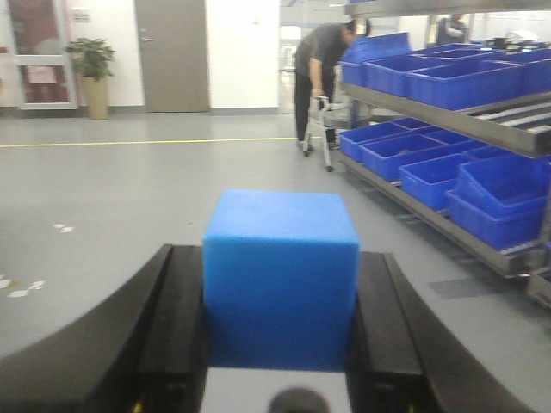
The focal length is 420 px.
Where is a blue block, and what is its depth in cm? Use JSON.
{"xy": [281, 249], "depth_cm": 8.9}
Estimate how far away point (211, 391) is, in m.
1.335
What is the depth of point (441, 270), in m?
2.041
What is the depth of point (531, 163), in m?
2.006
